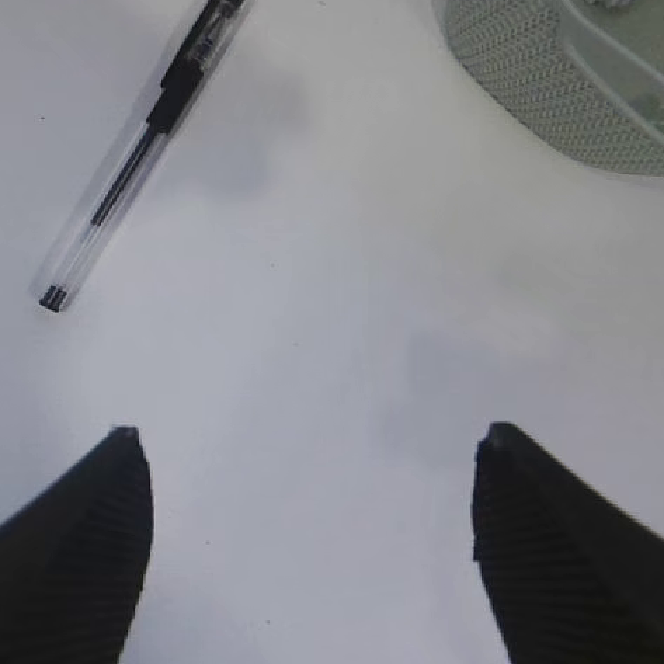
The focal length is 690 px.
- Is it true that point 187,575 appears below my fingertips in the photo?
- Yes
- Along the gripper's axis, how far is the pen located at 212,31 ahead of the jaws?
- 203 millimetres
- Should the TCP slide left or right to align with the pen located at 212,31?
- Left
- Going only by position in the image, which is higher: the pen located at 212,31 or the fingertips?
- The pen located at 212,31
